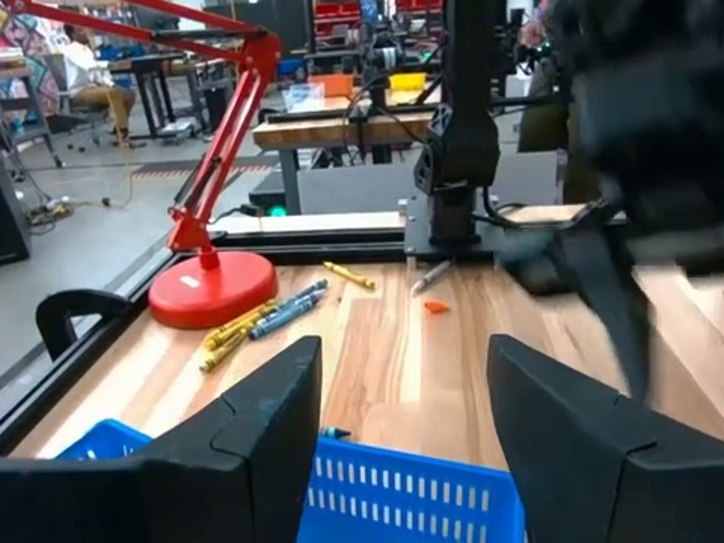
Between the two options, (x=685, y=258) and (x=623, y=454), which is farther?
(x=685, y=258)

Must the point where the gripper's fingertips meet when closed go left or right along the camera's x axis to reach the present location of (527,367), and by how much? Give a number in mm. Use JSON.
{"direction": "right", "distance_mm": 19}

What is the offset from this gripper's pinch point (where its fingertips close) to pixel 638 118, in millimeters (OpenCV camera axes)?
(100, -81, 85)

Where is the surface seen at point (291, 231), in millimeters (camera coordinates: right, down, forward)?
(-102, -58, 711)

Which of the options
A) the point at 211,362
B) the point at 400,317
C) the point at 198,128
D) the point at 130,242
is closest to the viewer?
the point at 211,362

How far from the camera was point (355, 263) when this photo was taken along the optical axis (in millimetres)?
636

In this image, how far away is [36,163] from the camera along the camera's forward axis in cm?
499.9

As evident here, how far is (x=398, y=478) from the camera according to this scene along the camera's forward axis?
281mm

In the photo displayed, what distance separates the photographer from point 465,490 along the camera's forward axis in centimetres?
26.7

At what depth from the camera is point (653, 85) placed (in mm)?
194

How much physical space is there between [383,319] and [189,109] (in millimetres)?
6211

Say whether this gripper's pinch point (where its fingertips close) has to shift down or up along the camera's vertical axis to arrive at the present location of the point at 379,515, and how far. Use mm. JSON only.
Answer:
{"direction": "down", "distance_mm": 127}

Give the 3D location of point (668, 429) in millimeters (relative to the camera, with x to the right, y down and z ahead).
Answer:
(41, 21, 65)

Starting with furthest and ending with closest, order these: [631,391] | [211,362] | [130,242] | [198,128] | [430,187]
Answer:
[198,128] → [130,242] → [430,187] → [211,362] → [631,391]

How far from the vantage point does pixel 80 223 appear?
3.580m

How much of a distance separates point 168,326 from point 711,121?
504 mm

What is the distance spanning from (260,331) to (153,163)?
512.0 cm

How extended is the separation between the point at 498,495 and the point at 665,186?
0.576ft

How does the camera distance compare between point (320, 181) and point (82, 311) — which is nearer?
point (82, 311)

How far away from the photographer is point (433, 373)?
428 mm

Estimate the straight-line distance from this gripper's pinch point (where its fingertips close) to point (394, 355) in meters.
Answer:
0.351

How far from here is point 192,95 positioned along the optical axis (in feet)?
19.108

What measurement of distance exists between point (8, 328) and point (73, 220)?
156.8 cm

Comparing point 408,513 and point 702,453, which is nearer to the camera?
point 702,453

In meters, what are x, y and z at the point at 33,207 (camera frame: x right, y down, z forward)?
(-2.467, -0.482, 3.655)

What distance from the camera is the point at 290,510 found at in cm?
7.9

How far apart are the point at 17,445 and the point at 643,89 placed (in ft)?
1.582
